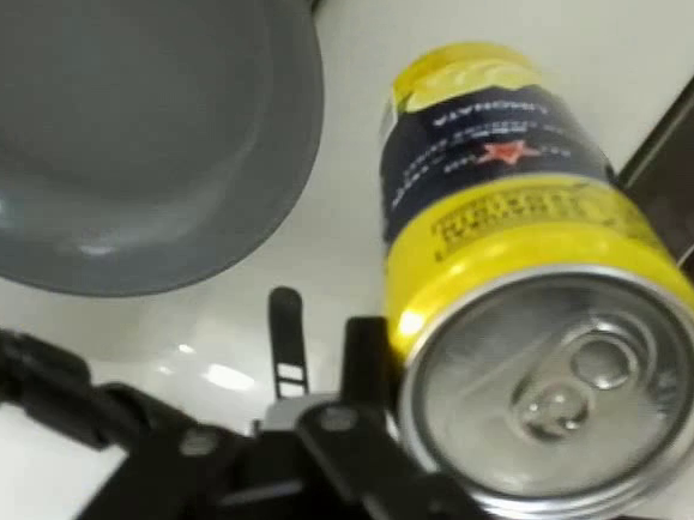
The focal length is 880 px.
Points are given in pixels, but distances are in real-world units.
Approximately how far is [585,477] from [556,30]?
269 mm

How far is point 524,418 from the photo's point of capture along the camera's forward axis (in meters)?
0.156

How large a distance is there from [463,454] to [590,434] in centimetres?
2.3

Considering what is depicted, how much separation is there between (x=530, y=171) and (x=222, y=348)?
1.176 feet

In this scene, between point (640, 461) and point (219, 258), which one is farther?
point (219, 258)

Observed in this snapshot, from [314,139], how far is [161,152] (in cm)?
9.1

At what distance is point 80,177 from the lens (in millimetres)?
406

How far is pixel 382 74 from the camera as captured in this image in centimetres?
40.3

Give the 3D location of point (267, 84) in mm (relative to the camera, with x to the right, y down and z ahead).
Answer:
(-32, -72, 366)

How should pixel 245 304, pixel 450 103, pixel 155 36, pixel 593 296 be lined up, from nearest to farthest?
pixel 593 296 < pixel 450 103 < pixel 155 36 < pixel 245 304

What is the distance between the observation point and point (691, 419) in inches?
5.93

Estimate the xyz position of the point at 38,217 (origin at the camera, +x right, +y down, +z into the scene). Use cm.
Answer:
(-13.8, -1.9, 40.0)

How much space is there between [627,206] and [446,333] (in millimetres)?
45

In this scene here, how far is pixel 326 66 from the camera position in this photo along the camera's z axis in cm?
40.2

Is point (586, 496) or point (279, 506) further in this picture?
point (586, 496)

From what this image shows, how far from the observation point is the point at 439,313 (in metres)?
0.146

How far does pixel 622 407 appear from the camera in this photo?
15.4 cm

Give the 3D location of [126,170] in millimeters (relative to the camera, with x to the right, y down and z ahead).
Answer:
(-100, -40, 403)

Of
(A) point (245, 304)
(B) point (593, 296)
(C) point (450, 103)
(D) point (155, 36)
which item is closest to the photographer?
(B) point (593, 296)

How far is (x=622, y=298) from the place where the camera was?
14.5 cm

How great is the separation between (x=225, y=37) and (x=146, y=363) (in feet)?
0.723

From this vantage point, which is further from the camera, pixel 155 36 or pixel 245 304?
pixel 245 304

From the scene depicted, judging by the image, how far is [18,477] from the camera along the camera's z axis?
1.660 ft
